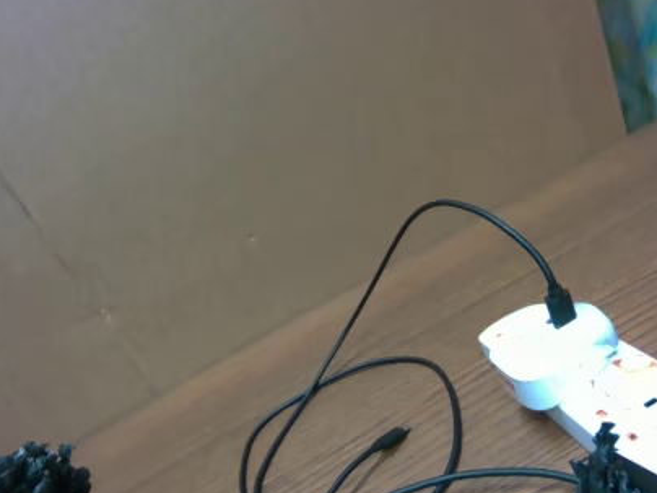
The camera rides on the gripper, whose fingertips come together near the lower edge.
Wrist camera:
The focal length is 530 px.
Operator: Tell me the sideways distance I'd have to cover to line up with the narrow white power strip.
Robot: 5.7 in right.
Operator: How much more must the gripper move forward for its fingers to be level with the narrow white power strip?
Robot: 7.1 in.
